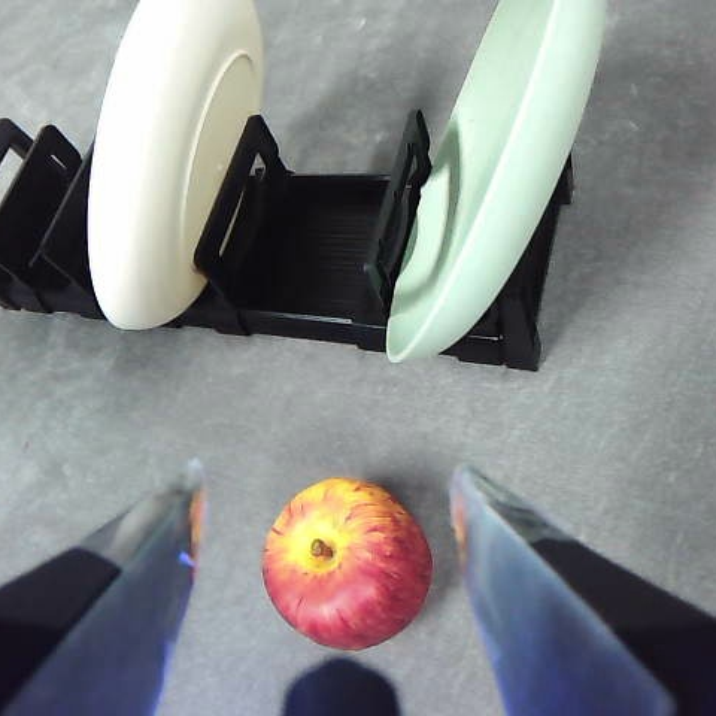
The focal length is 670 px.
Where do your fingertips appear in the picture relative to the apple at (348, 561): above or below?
above
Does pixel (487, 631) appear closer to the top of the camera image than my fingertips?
no
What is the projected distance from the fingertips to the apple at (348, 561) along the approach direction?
11.0 cm
